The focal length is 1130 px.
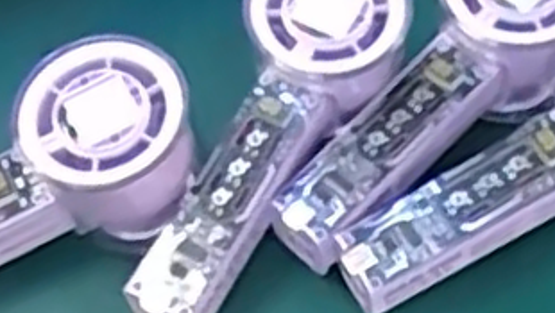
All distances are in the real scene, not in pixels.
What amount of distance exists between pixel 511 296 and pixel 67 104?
16.9 cm

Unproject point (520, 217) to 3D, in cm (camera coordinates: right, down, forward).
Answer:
(8.3, 2.1, 38.5)

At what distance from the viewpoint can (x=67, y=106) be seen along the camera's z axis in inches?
14.87

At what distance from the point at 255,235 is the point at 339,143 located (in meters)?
0.044

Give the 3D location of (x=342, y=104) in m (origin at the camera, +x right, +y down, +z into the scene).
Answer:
(0.023, -0.019, 0.401)

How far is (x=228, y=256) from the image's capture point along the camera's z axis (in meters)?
0.376

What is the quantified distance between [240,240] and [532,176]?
0.329 ft

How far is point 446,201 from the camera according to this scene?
379 millimetres

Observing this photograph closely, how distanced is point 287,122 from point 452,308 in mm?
89

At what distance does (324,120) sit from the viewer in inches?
15.76

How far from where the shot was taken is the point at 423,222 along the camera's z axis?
37.7cm

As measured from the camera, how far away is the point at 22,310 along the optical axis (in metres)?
0.401

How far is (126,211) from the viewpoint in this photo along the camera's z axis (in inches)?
15.28

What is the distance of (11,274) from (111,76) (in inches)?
3.20

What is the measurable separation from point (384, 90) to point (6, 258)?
14.5 cm

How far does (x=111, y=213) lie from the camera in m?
0.387

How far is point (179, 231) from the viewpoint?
0.376 m

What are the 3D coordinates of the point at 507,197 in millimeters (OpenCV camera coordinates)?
(77, 14, 377)
